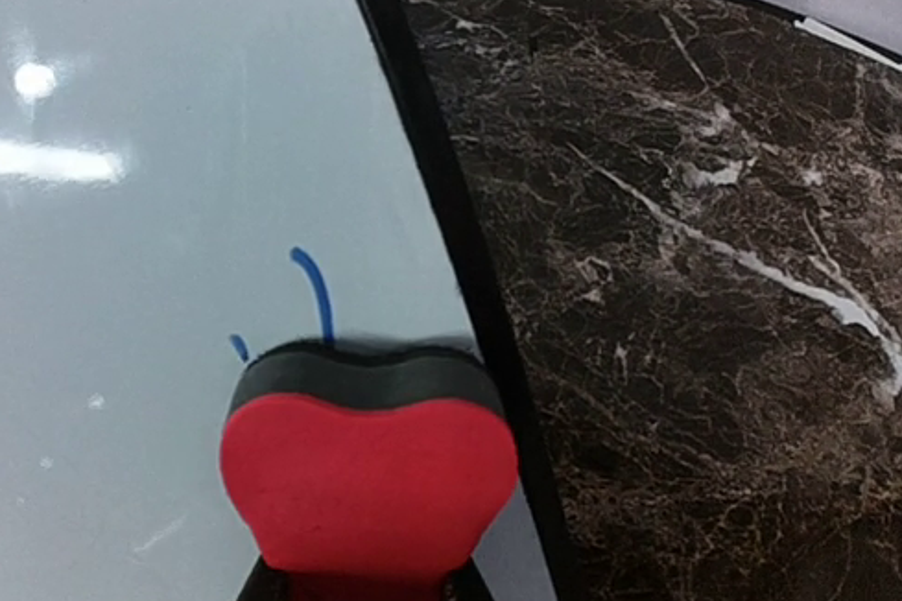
> Measure how far the whiteboard @ <93, 120> sits above or below the gripper's centerline in the wrist view. In millimetres, please. Roughly is fine.
up: 68
> I'm aiming for the whiteboard @ <93, 120>: left or right from here?
left
> How deep is the whiteboard @ <93, 120> relative to the fingertips, in the gripper's pointing direction (millimetres)? Roughly is fine.
17
